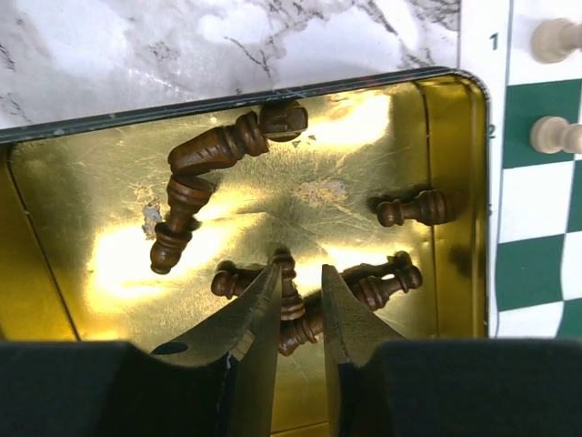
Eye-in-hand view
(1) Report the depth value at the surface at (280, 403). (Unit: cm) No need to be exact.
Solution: 20
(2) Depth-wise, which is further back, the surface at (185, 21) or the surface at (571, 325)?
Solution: surface at (571, 325)
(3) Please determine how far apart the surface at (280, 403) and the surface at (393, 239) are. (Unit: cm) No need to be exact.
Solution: 10
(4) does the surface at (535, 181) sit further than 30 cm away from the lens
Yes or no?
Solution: No.
